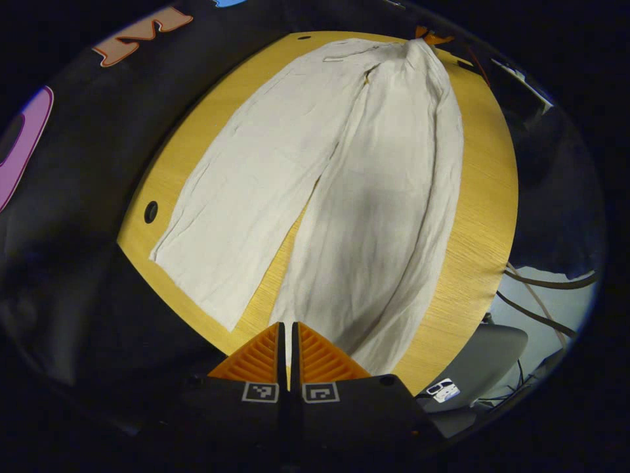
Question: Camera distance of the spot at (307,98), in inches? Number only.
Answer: 12.0

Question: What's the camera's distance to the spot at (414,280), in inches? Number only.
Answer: 8.2

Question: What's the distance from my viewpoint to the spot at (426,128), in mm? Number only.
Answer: 232

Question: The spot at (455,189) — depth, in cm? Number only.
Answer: 20.9

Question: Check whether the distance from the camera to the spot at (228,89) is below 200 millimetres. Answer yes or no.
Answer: no

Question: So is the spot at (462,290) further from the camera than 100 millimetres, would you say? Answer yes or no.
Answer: yes

